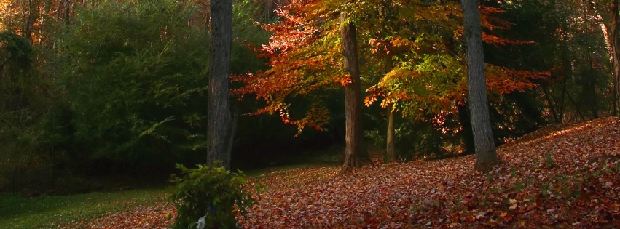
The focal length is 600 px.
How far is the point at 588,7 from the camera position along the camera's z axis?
17.7 m

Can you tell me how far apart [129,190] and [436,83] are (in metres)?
13.3

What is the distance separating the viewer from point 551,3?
23.0 m

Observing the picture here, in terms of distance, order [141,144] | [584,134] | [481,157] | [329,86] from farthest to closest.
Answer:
[141,144]
[329,86]
[584,134]
[481,157]

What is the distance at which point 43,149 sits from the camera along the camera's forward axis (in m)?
24.2

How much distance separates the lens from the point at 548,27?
75.8ft

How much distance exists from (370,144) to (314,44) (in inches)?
435

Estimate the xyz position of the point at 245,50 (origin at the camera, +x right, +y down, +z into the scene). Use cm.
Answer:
(-275, -272, 2548)

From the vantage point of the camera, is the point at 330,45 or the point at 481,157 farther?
the point at 330,45

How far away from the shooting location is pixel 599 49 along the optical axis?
2598 cm

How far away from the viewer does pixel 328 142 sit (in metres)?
30.7

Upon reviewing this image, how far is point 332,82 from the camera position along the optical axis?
59.5 feet

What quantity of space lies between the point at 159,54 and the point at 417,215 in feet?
54.6

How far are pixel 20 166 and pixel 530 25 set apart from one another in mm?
20268

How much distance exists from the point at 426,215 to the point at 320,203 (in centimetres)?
375

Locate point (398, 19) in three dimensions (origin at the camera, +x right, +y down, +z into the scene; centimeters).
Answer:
(250, -266, 1691)

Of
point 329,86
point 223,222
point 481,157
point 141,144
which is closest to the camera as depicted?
point 223,222

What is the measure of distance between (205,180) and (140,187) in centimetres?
1731

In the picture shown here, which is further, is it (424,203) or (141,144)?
(141,144)

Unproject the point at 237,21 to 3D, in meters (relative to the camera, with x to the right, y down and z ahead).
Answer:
(-3.37, -4.32, 27.86)

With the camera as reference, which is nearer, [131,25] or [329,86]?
[329,86]

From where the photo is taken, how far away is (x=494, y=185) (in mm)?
9648

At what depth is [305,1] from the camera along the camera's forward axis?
1833 cm
